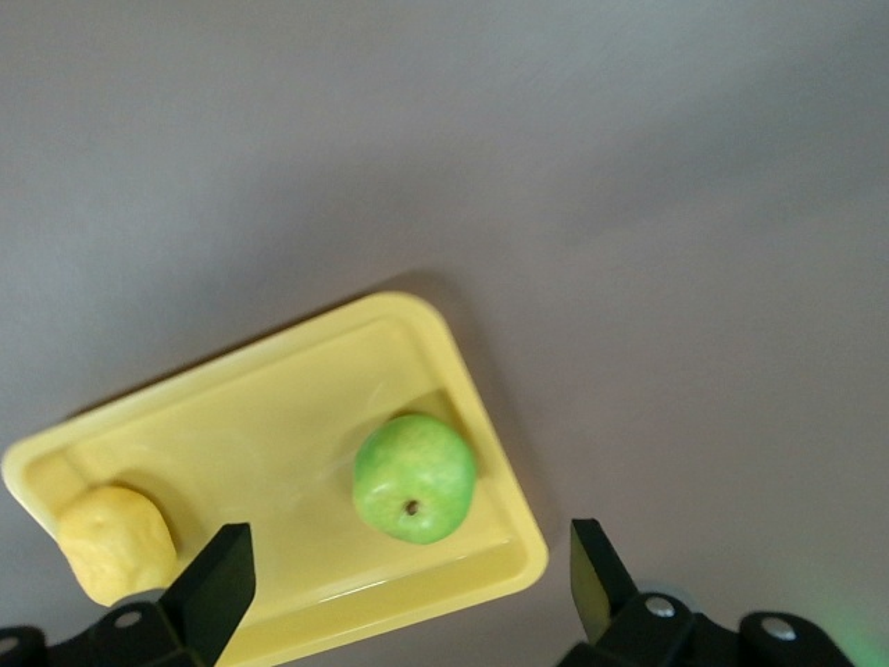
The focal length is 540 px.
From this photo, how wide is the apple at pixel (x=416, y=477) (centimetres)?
8.0 cm
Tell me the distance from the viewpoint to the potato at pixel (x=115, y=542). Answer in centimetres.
36.5 cm
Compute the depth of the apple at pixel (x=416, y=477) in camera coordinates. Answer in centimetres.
32.3 cm
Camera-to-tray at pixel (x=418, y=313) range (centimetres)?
32.2 cm
